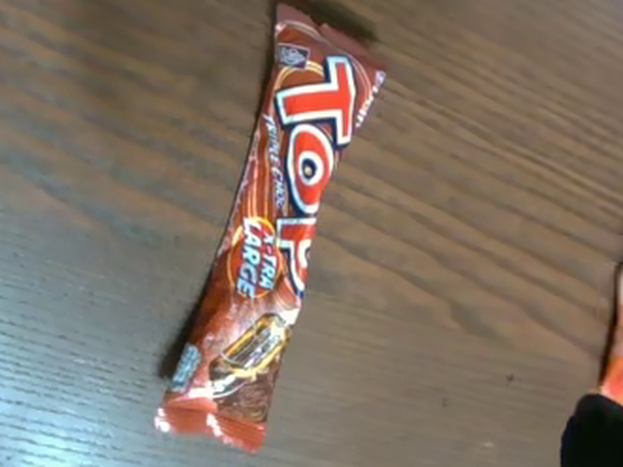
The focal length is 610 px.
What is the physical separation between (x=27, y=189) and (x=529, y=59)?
0.231 metres

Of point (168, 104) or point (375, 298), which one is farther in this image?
point (375, 298)

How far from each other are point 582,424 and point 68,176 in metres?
0.196

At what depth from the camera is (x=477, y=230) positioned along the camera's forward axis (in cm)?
29.8

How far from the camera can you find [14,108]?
0.717ft

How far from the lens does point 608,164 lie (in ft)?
1.049

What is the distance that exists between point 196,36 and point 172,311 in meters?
0.112

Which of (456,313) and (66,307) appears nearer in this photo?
(66,307)

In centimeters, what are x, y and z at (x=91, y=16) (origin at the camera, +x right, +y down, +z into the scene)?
(-8.3, -8.2, 22.2)

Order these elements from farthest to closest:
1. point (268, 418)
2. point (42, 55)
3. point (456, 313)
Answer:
point (456, 313)
point (268, 418)
point (42, 55)

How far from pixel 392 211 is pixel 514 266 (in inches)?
2.93

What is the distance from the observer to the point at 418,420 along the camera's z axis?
11.99 inches

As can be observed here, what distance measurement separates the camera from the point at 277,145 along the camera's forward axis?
9.19 inches

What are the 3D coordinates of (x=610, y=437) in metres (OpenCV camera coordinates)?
(0.041, 0.028, 0.087)

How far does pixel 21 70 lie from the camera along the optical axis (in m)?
0.217

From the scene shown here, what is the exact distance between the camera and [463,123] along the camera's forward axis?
28.6 centimetres

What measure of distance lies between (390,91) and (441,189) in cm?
5.2

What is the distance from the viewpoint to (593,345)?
33.6cm

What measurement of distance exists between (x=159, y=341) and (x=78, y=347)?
3.2cm

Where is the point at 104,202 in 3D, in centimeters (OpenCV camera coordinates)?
(-8.2, -1.2, 23.6)

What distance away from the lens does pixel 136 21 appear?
0.749 ft

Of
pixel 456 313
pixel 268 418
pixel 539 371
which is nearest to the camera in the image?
pixel 268 418

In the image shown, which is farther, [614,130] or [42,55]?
[614,130]
